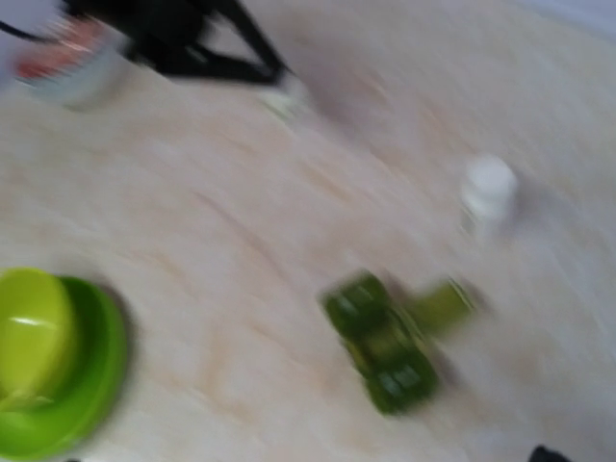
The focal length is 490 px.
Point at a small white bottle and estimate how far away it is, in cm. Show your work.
Location: (491, 185)
Edge pixels: (461, 194), (515, 202)
Apparent size = sqrt((515 - 461)^2 + (202 - 194)^2) = 55 px
True size: about 3.7 cm
Depth = focal length * true size / apparent size = 490 * 3.7 / 55 = 33.0 cm
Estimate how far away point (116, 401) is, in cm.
33.2
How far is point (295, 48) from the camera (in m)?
0.519
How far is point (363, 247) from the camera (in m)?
0.364
